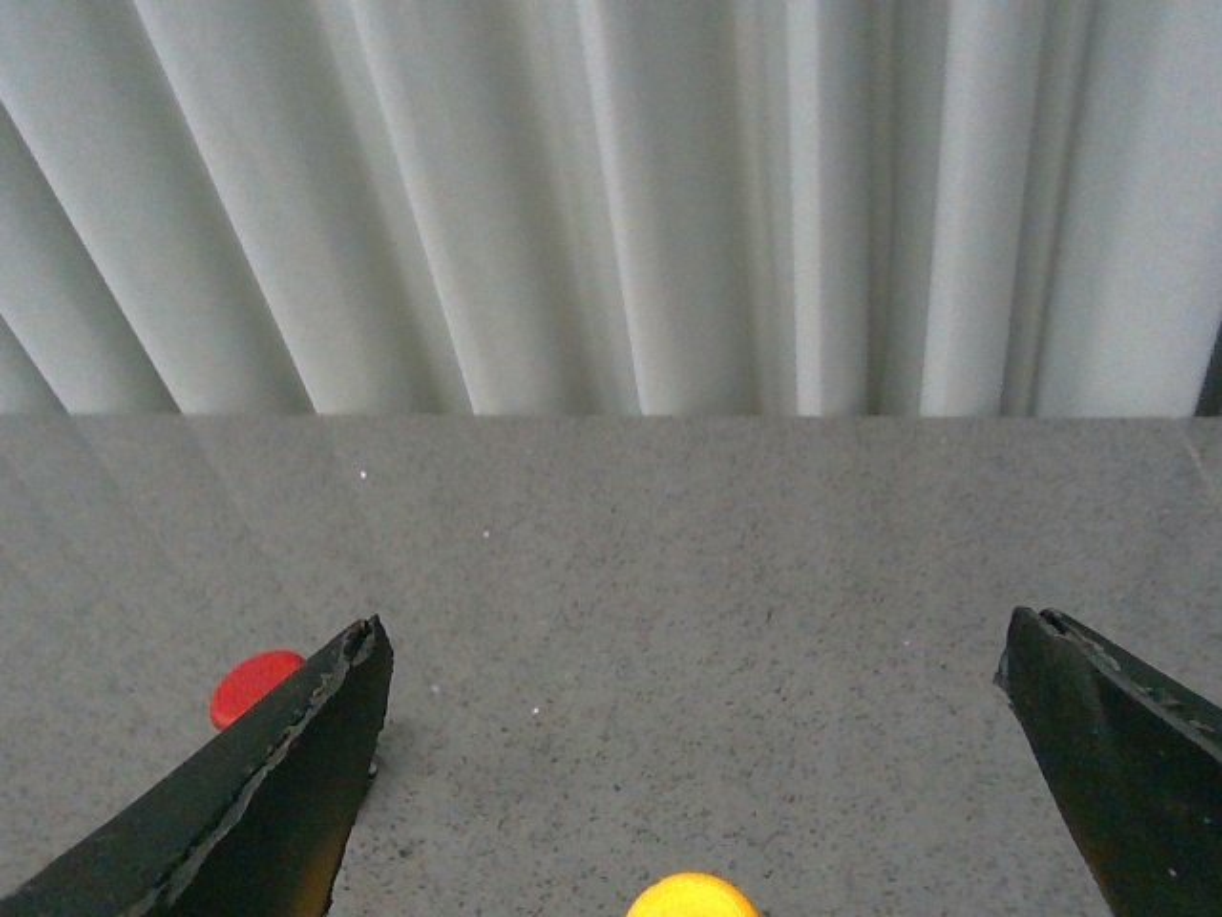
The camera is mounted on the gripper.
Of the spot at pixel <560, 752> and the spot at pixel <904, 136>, the spot at pixel <560, 752> is lower.
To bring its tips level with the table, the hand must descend 21.9 centimetres.
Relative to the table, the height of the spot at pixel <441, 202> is 16.7 centimetres.
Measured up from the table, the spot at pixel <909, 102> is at 19.3 centimetres.
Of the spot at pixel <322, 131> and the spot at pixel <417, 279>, the spot at pixel <417, 279> is lower.
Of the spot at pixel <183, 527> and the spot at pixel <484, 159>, the spot at pixel <484, 159> is higher.
